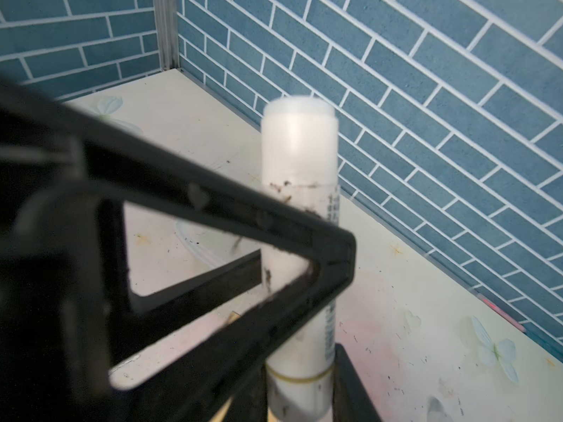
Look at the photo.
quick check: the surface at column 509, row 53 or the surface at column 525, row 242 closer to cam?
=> The surface at column 509, row 53
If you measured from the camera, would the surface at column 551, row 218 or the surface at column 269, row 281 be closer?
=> The surface at column 269, row 281
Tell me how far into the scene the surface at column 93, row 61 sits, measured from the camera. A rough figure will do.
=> About 20 inches
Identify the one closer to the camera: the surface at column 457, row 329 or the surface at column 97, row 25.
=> The surface at column 457, row 329
